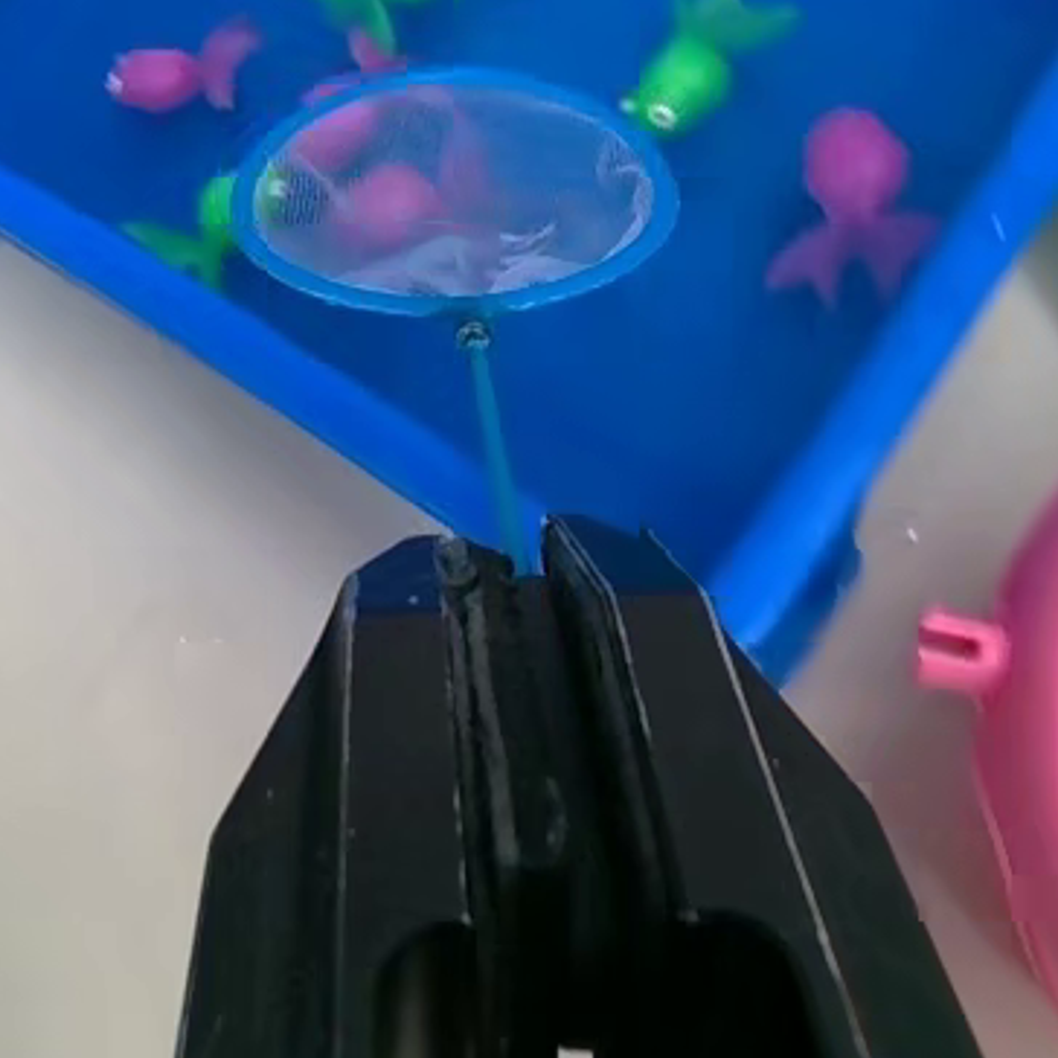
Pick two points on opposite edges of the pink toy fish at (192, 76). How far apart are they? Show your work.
True size ≈ 3.4 cm
Edges: (116, 100), (244, 60)
Size in pixels = √((244 − 116)² + (100 − 60)²) = 134 px
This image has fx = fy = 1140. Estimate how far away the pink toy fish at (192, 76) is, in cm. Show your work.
Distance = focal length × true size / size in pixels = 1140 × 3.4 / 134 = 28.9 cm
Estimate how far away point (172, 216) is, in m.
0.28
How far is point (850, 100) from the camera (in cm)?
23.7
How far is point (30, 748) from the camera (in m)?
0.27
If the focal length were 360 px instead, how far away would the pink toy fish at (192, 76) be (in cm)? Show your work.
Distance = focal length × true size / size in pixels = 360 × 3.4 / 134 = 9.1 cm
